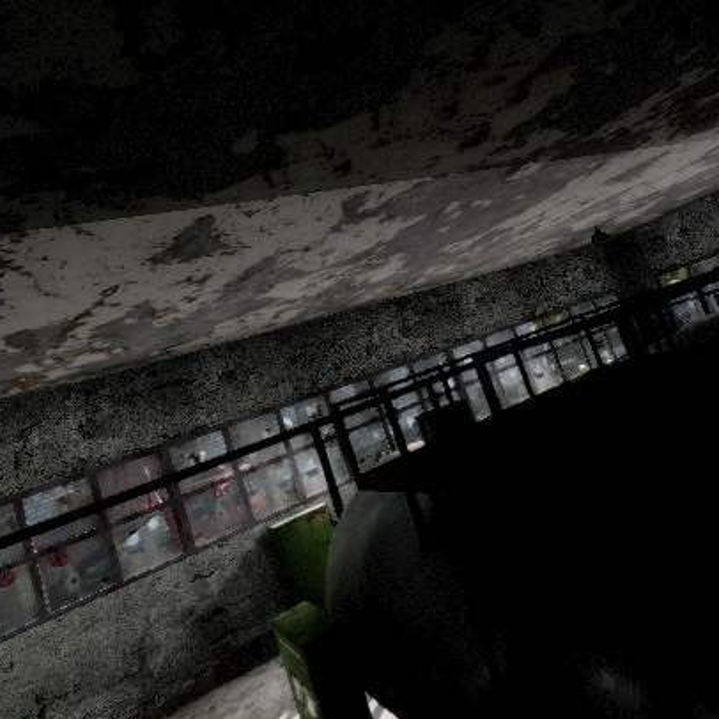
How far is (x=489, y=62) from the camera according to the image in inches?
166

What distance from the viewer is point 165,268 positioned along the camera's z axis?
23.3 ft

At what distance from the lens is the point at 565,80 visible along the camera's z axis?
16.2 feet

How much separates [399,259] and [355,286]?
1.65 metres

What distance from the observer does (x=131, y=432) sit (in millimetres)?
13486

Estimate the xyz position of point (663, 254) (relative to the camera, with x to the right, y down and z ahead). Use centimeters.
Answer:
(1098, -380, 1892)

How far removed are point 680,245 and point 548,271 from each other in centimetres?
477

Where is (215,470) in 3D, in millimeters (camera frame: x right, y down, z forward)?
(-4633, 3493, 20341)

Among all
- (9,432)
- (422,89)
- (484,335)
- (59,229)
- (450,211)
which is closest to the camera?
(422,89)

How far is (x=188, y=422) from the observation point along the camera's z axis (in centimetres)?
1393

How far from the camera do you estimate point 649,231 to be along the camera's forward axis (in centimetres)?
1913

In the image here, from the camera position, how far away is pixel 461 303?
17315mm

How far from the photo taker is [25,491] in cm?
1270

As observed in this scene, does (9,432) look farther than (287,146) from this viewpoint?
Yes

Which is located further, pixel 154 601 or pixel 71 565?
pixel 71 565

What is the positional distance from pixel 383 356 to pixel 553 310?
674cm

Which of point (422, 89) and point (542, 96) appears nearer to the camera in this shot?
point (422, 89)

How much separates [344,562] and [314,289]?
5.48 metres

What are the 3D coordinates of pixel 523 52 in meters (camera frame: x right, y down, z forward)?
(1.32, -2.50, 4.18)

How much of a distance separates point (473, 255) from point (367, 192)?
759 centimetres

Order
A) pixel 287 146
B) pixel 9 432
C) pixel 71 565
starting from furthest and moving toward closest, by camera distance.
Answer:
pixel 71 565
pixel 9 432
pixel 287 146

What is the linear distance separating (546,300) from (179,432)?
1200cm

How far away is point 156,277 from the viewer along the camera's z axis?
7.34 m
